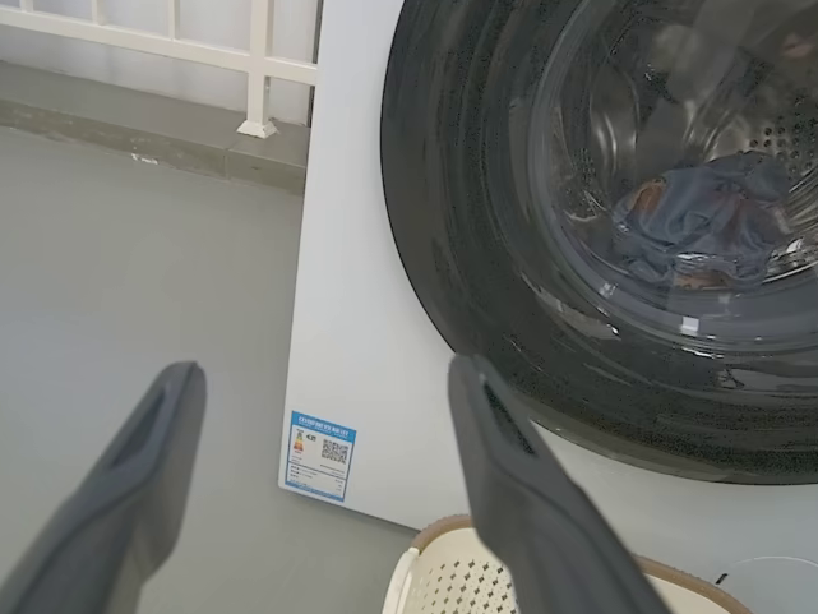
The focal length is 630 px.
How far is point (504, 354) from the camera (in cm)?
44.0
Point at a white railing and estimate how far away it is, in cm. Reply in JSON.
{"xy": [263, 68], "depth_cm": 116.5}
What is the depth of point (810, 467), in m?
0.402
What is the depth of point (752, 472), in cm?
41.3
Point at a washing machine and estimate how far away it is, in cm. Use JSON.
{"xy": [762, 100], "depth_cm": 37.1}
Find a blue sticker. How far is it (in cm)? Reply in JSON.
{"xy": [320, 438], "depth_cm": 58.1}
